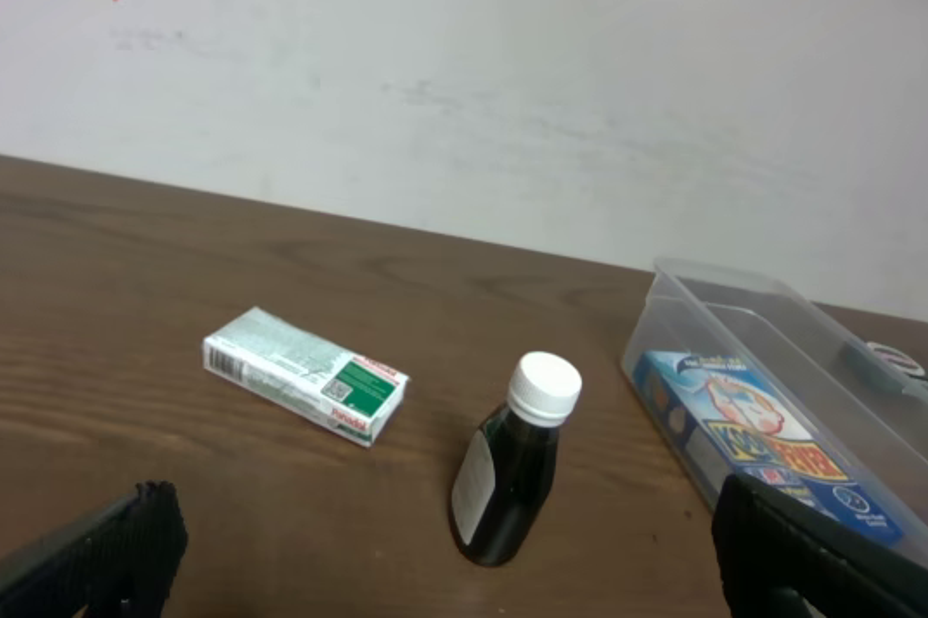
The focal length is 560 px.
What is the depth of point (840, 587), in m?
0.07
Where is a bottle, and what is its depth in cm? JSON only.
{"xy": [506, 473], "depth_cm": 26.1}
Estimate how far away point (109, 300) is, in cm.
39.9
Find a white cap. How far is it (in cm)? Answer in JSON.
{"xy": [544, 386], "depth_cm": 24.3}
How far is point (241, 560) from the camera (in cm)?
26.1
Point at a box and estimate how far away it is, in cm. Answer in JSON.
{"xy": [336, 386], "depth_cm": 33.5}
